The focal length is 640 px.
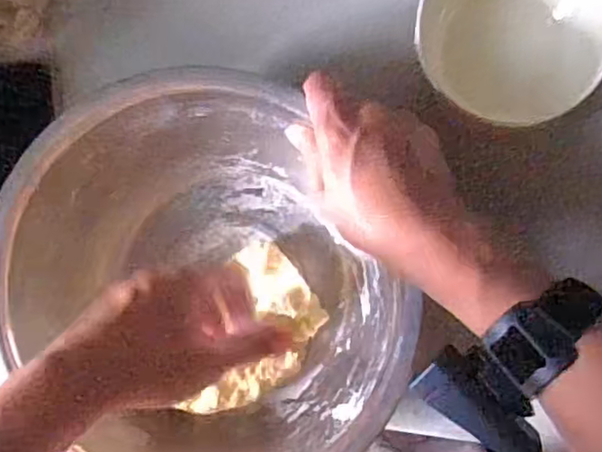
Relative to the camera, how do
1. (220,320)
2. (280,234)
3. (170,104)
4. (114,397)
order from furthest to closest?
(280,234) → (170,104) → (220,320) → (114,397)

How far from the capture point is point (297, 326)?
433 mm

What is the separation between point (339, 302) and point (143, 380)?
0.580ft

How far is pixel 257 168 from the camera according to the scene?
461 millimetres

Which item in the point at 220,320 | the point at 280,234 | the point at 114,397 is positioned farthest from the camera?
the point at 280,234

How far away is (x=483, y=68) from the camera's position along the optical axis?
432 millimetres

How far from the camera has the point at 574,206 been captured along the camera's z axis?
437mm

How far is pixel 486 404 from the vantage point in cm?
31.2

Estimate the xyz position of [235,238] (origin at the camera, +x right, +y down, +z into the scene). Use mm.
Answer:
(-46, 12, 469)

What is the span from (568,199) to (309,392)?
0.731ft

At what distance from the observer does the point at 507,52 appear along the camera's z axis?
423 mm

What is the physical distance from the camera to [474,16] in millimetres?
428

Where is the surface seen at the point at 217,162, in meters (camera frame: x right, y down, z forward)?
(-0.058, -0.042, 0.466)

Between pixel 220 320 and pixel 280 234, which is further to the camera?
pixel 280 234

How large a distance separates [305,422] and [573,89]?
0.895 feet

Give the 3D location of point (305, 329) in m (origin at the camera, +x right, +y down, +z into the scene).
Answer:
(0.004, 0.073, 0.436)

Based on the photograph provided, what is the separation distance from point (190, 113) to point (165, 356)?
6.44 inches

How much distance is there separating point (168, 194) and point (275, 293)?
0.386 ft

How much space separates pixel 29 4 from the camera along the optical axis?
1.629 feet

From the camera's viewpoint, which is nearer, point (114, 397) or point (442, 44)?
point (114, 397)

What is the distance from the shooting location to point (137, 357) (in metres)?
0.311

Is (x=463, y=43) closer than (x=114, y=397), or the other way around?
(x=114, y=397)

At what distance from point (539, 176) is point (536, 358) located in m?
0.194
